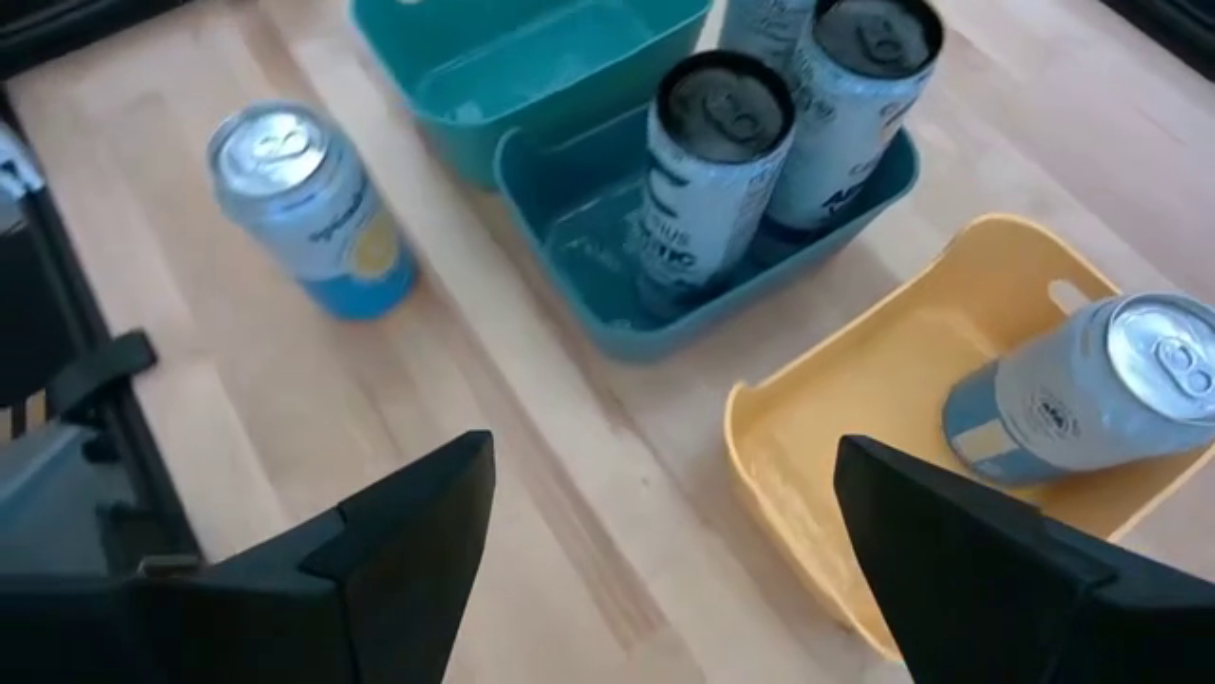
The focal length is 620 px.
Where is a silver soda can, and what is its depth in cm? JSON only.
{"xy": [718, 126], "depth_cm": 23.3}
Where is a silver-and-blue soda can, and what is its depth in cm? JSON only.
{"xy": [1094, 401], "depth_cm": 23.8}
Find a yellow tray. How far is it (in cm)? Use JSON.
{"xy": [866, 386], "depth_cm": 35.6}
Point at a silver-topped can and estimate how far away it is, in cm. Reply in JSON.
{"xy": [752, 37], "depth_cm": 28.8}
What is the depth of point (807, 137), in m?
0.277
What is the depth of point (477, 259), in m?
0.391
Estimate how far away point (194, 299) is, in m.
0.382
